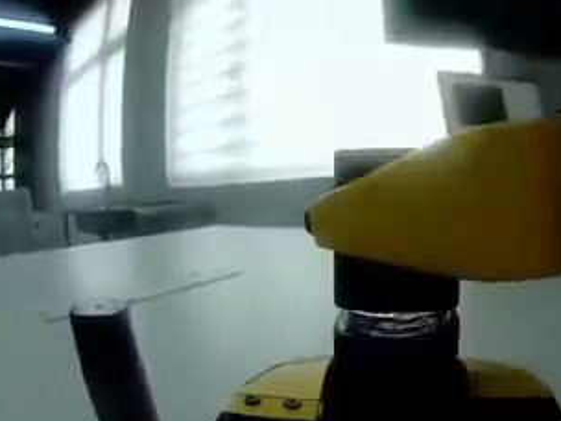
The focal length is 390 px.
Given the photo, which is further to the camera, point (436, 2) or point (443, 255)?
point (436, 2)

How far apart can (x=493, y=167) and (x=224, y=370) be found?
282 mm

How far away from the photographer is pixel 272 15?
1617 millimetres

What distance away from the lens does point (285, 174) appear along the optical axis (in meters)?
1.638

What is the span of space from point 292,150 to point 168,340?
129.4 cm

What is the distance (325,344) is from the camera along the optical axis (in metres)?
0.322

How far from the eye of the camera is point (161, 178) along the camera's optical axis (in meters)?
2.343

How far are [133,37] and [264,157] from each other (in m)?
1.703

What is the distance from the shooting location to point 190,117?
6.804 feet

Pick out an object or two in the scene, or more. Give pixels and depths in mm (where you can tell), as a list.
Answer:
- dark cosmetic bottle (395,353): 88 mm
- black cap (370,167)
- dark upright cylinder (117,383): 149 mm

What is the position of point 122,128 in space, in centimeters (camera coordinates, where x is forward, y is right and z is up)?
(269.2, -119.8, 57.9)

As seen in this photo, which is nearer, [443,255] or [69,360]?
[443,255]

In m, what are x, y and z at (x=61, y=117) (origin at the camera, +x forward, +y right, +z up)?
(3.629, -2.407, 0.929)

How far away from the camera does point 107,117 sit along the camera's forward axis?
288.0 centimetres

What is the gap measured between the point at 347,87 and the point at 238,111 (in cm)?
61.2

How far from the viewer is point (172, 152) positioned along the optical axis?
2234 mm

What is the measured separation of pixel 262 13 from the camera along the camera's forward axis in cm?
165.6
